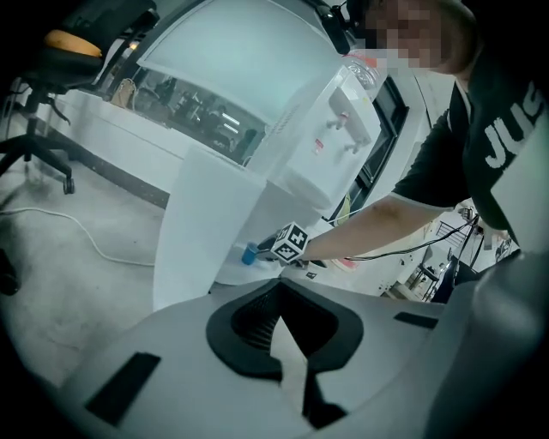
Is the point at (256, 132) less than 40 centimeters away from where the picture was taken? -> No
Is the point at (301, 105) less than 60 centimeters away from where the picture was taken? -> Yes
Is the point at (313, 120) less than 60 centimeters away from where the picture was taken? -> Yes
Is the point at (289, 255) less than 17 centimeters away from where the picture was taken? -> No
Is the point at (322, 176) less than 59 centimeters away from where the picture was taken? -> Yes
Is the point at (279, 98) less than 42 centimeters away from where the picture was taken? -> No
